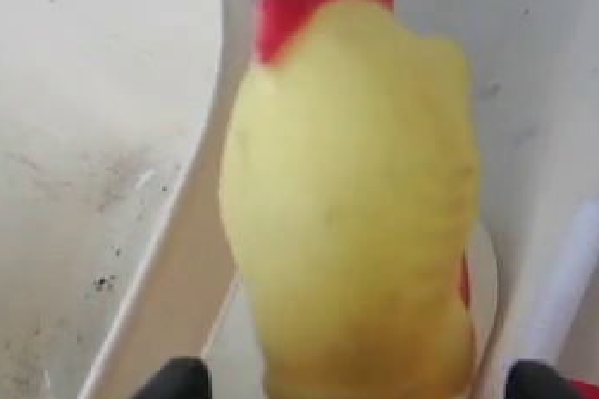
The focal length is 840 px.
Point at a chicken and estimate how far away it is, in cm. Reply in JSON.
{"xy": [350, 159], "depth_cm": 10.5}
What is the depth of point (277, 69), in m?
0.108
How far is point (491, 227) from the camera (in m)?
0.286
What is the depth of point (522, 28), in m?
0.316
